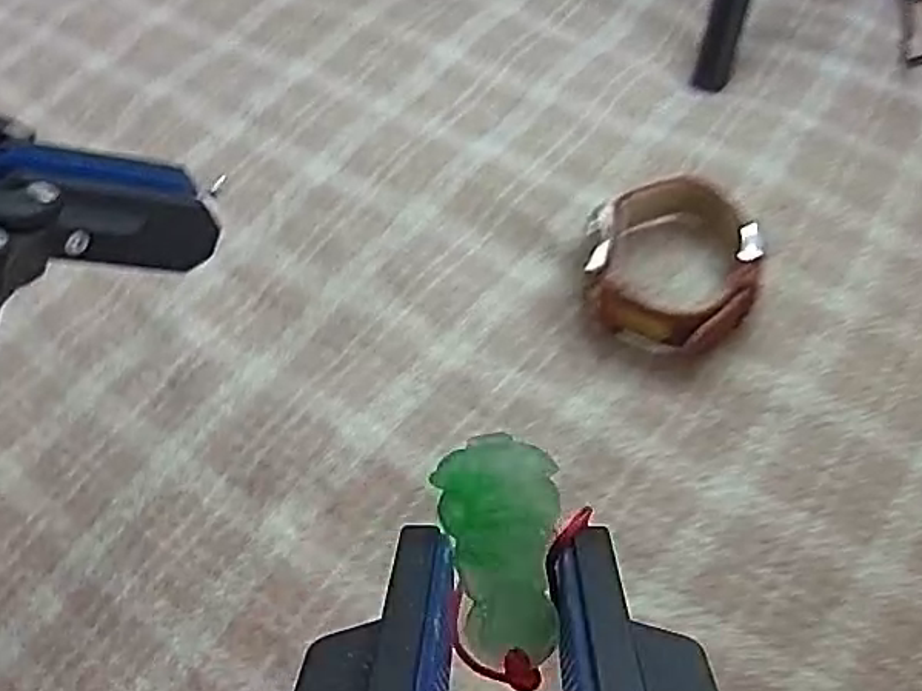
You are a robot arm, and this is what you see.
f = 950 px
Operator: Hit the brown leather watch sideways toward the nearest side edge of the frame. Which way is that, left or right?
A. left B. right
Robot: B. right
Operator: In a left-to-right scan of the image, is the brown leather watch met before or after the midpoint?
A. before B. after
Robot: B. after
